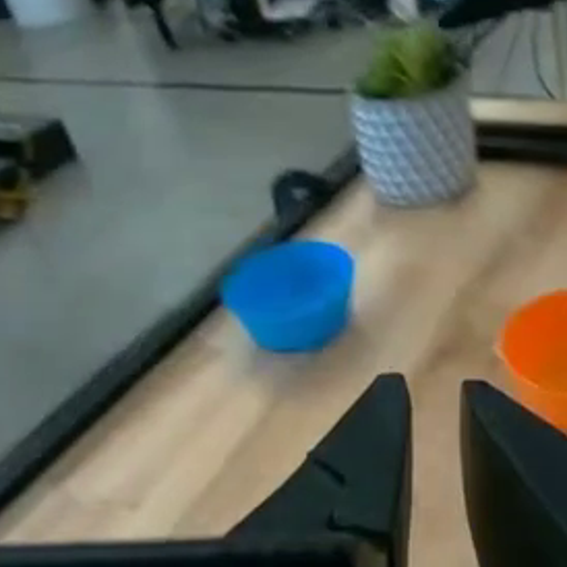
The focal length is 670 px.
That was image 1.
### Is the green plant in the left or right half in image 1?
Right.

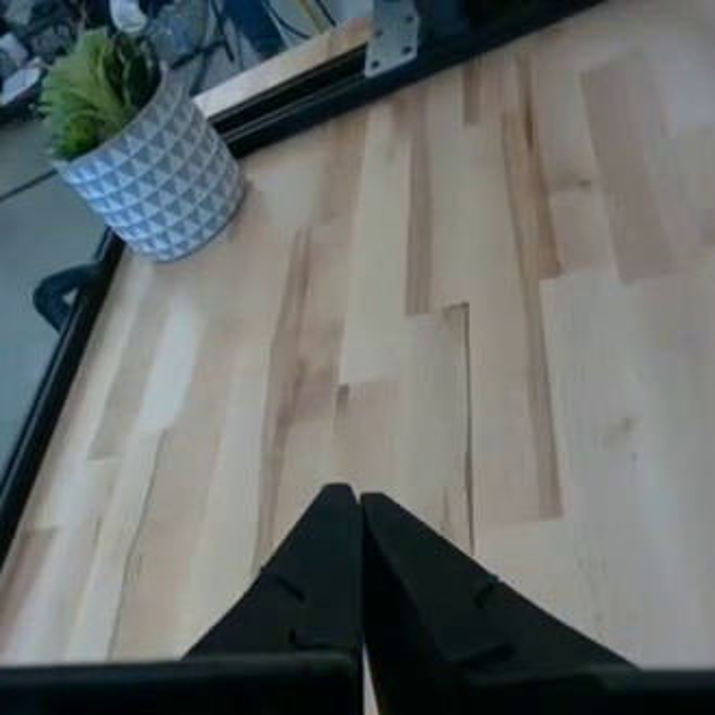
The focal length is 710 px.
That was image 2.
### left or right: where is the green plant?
Left.

